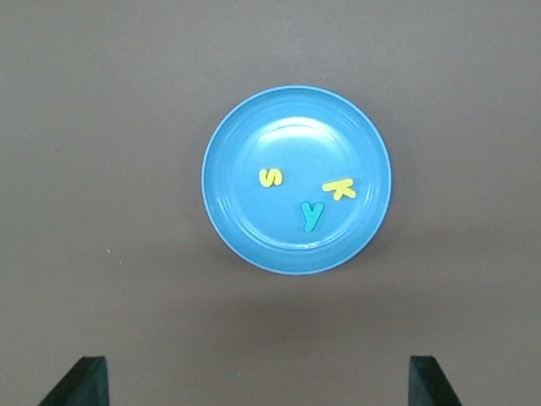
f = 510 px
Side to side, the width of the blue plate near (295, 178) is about 19.6 cm.
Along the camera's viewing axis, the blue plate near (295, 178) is 54.9 cm out.
